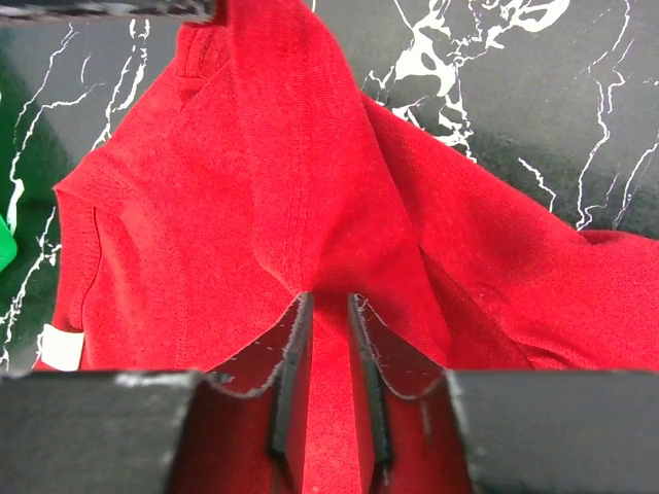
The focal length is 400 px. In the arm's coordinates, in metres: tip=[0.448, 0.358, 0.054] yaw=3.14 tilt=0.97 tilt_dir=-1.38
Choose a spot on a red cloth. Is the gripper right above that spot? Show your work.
Red cloth: pixel (254, 184)
Going straight down, the gripper lands at: (329, 303)
Error right in the picture ~ -0.025 m
Error up in the picture ~ 0.044 m
Picture right, in the arm's axes = (cos(yaw), sin(yaw)) = (cos(3.14), sin(3.14)) = (-1.000, 0.002)
Picture up, in the arm's axes = (-sin(yaw), cos(yaw)) = (-0.002, -1.000)
Move = error right * picture right + error up * picture up = -0.025 * (-1.000, 0.002) + 0.044 * (-0.002, -1.000) = (0.025, -0.044) m
Target = tip + move = (0.448, 0.358) + (0.025, -0.044) = (0.473, 0.314) m
Distance to move = sqrt(0.025**2 + (-0.044)**2) = 0.051 m
Lined up (within 0.02 m)? 0.051 >= 0.02, so no
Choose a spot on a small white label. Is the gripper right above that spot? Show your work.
Small white label: pixel (60, 345)
Going straight down, the gripper lands at: (329, 303)
Error right in the picture ~ -0.163 m
Error up in the picture ~ -0.025 m
Picture right, in the arm's axes = (cos(yaw), sin(yaw)) = (cos(3.14), sin(3.14)) = (-1.000, 0.002)
Picture up, in the arm's axes = (-sin(yaw), cos(yaw)) = (-0.002, -1.000)
Move = error right * picture right + error up * picture up = -0.163 * (-1.000, 0.002) + (-0.025) * (-0.002, -1.000) = (0.163, 0.025) m
Target = tip + move = (0.448, 0.358) + (0.163, 0.025) = (0.611, 0.383) m
Distance to move = sqrt(0.163**2 + 0.025**2) = 0.165 m
Lined up (within 0.02 m)? 0.165 >= 0.02, so no
